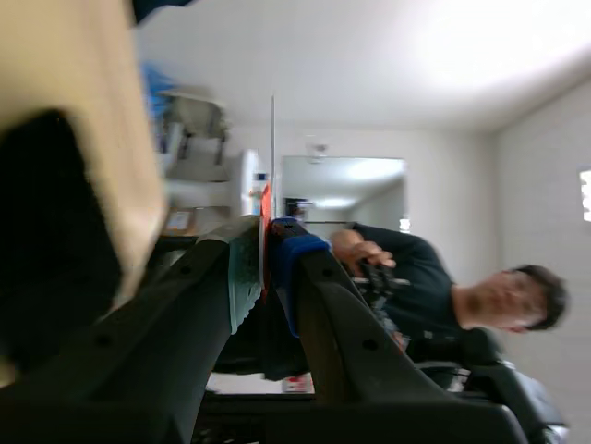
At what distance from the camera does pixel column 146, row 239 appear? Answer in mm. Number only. 524
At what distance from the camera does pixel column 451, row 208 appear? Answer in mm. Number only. 2538
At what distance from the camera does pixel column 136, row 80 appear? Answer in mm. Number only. 472
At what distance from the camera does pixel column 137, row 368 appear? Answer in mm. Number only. 61
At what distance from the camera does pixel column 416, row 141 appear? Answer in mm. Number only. 2527
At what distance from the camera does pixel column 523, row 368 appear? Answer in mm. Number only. 2257
